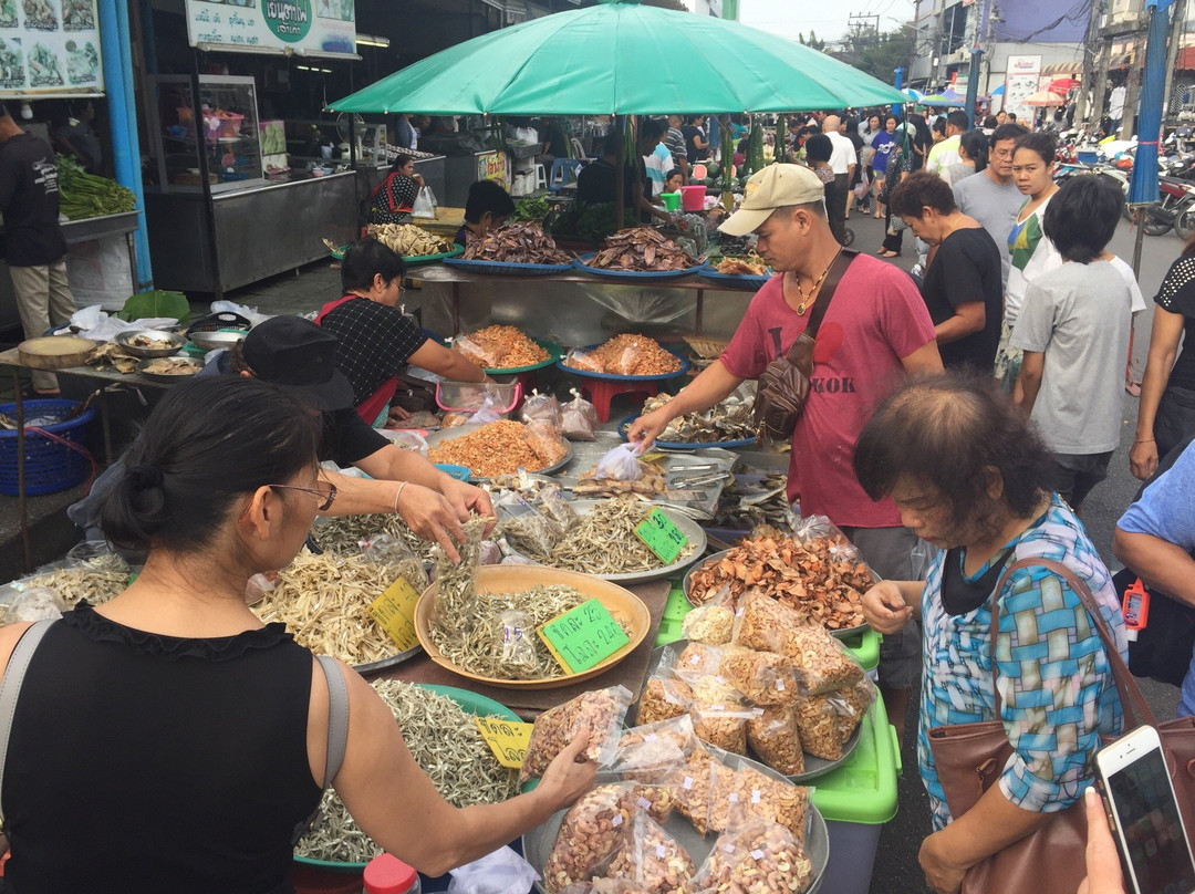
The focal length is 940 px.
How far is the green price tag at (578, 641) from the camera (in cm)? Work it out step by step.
Endpoints: (553, 656), (611, 615)
Real size ~ 19.1 cm
Apparent size = sqrt((611 - 553)**2 + (656 - 615)**2) = 71 px
Depth = focal length * real size / apparent size = 940 * 19.1 / 71 = 252.9 cm
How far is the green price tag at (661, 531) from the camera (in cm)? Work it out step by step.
Endpoints: (640, 522), (677, 559)
Real size ~ 17.6 cm
Apparent size = sqrt((677 - 640)**2 + (559 - 522)**2) = 52 px
Depth = focal length * real size / apparent size = 940 * 17.6 / 52 = 318.2 cm
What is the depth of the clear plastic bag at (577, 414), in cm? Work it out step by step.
Endpoints: (575, 389), (575, 440)
Real size ~ 26.0 cm
Apparent size = 440 - 389 = 51 px
Depth = focal length * real size / apparent size = 940 * 26.0 / 51 = 479.2 cm
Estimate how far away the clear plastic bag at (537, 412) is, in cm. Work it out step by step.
Endpoints: (534, 389), (557, 430)
Real size ~ 24.3 cm
Apparent size = sqrt((557 - 534)**2 + (430 - 389)**2) = 47 px
Depth = focal length * real size / apparent size = 940 * 24.3 / 47 = 486.0 cm
